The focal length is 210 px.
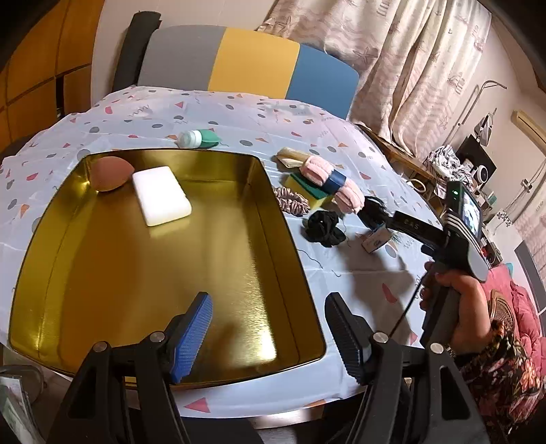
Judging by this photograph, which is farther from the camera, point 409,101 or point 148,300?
point 409,101

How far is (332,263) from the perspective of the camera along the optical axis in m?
0.276

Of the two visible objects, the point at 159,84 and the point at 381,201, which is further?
the point at 159,84

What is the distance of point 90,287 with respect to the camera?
15.3cm

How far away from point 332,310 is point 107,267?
216 millimetres

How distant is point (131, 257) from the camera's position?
0.191 metres

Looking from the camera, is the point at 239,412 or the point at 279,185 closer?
the point at 239,412

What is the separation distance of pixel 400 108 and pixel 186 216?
1418mm

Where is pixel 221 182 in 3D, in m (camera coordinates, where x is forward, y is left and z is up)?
(0.309, 0.071, 0.086)

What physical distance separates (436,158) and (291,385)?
1969 mm

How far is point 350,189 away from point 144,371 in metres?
0.356

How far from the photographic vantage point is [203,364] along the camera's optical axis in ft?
0.497

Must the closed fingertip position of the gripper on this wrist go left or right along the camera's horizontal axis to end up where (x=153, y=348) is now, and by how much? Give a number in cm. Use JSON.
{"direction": "left", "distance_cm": 4.5}

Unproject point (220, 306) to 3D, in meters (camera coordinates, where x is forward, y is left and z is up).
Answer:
(0.192, 0.046, -0.066)

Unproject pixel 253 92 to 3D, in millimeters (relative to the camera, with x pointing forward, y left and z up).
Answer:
(826, 73, 700)

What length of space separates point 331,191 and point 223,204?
182 mm

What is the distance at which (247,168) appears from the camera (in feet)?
0.998

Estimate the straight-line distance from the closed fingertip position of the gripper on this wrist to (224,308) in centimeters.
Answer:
8.1

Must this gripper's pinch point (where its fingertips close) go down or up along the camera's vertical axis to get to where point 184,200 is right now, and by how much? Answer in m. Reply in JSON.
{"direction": "up", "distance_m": 0.080}

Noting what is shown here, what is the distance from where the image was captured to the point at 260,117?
65.4 centimetres

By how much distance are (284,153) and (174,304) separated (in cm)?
34.6

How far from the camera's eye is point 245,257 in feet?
0.776

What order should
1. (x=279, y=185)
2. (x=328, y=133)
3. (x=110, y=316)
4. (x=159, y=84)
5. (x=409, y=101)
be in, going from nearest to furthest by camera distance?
(x=110, y=316), (x=279, y=185), (x=328, y=133), (x=159, y=84), (x=409, y=101)

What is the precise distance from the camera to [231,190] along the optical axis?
304 mm

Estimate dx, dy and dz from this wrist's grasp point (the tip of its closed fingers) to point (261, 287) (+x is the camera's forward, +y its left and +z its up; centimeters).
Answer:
(8.6, 0.7, -1.7)

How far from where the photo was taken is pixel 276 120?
0.665 m

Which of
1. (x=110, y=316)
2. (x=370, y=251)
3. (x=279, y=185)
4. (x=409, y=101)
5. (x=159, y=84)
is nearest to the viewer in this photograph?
(x=110, y=316)
